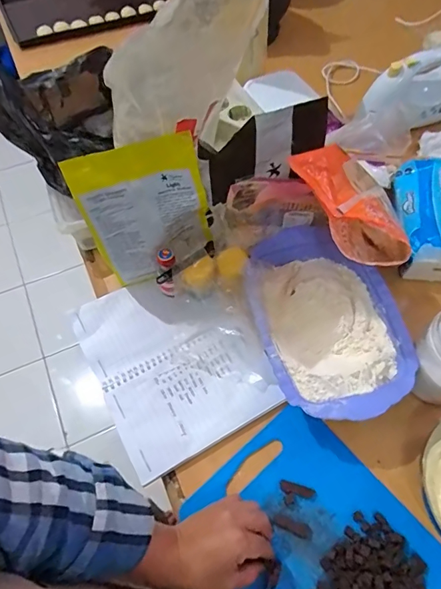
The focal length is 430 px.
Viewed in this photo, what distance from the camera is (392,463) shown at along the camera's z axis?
0.507 meters

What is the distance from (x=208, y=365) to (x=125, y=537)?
0.778ft

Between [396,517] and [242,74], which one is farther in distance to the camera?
[242,74]

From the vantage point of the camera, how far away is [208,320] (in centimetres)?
59.9

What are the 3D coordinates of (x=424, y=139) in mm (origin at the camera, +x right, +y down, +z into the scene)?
(379, -287, 757)

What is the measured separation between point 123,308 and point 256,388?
0.725ft

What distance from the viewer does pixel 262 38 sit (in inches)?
29.84

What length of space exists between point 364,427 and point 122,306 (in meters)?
0.365

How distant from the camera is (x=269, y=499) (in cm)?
49.5

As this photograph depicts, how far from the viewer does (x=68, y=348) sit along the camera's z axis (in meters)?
1.435

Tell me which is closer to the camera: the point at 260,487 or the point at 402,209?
the point at 260,487

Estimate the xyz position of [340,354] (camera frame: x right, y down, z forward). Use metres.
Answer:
(0.157, 0.077, 0.540)

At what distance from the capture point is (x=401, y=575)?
1.445 ft

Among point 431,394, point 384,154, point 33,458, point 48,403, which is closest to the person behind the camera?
point 33,458

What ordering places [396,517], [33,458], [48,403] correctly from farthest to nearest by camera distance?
[48,403]
[396,517]
[33,458]

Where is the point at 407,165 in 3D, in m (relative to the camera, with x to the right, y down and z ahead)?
(0.303, -0.208, 0.663)

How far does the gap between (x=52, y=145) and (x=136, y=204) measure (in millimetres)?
164

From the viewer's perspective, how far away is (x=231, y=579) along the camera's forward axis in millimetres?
423

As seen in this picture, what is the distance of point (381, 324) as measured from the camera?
549mm

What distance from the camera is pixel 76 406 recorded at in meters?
1.466

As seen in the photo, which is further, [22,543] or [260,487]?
[260,487]

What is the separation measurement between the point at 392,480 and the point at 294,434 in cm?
12.6

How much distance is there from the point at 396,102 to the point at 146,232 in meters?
0.516
